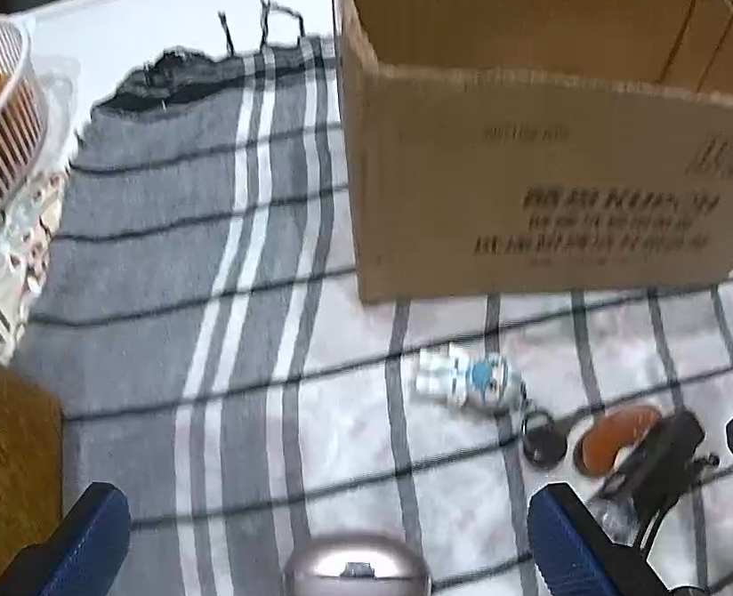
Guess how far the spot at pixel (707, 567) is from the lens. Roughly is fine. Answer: 9 inches
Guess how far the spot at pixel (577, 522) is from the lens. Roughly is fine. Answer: 4 inches
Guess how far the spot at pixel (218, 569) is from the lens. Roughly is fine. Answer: 9 inches
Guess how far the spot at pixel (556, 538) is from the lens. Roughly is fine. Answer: 4 inches
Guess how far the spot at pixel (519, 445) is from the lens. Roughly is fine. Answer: 10 inches
